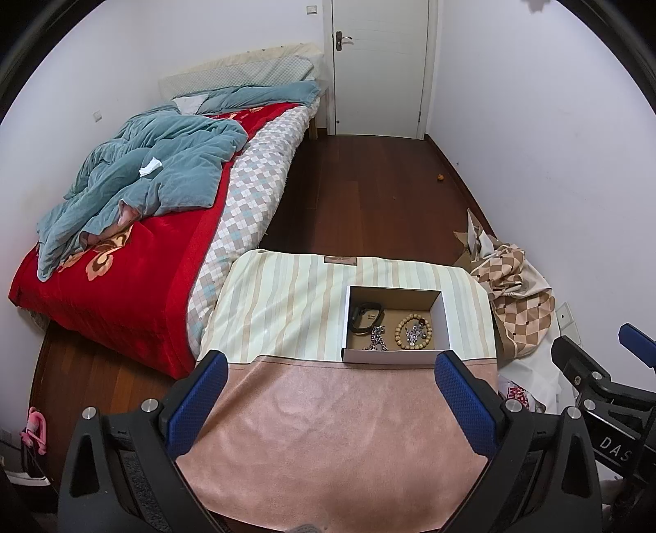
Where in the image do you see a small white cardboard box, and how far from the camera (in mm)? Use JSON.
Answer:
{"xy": [441, 324], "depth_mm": 410}

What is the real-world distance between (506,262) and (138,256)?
3.744ft

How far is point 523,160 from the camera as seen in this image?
803 mm

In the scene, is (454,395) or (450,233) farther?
(450,233)

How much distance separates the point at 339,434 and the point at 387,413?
0.087 metres

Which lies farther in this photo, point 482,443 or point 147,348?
point 147,348

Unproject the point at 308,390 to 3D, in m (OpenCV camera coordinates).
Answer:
(-0.037, 0.192, 0.397)

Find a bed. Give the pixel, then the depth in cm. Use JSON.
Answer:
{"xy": [135, 246], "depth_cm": 54.5}

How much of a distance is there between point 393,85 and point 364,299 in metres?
2.137

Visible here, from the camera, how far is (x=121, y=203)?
56.4 centimetres

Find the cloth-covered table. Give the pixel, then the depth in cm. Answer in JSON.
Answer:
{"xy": [328, 443], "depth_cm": 34.2}

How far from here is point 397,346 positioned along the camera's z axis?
0.441 meters

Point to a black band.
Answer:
(365, 316)

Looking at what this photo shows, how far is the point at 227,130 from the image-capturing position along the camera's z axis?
0.811 metres

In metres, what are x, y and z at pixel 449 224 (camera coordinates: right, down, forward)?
(0.698, -0.311, 1.318)

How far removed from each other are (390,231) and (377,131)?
139.3 centimetres

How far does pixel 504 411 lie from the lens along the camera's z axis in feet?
0.202

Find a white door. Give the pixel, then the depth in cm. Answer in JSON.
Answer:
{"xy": [379, 66], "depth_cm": 151.8}

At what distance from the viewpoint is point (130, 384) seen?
76.8cm

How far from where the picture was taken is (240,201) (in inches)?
26.99

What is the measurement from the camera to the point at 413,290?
43.6 centimetres

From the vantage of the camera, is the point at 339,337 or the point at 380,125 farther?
the point at 380,125

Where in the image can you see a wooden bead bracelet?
(414,326)
